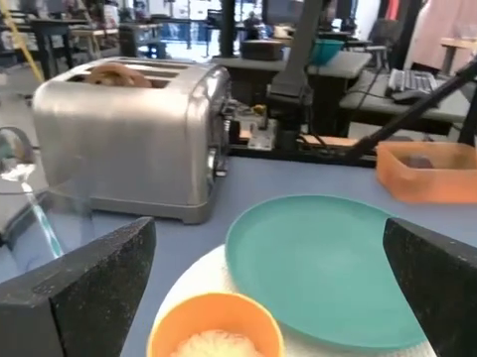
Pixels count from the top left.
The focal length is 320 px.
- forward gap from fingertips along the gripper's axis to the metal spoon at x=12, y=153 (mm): 179
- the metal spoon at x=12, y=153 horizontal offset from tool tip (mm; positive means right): -216
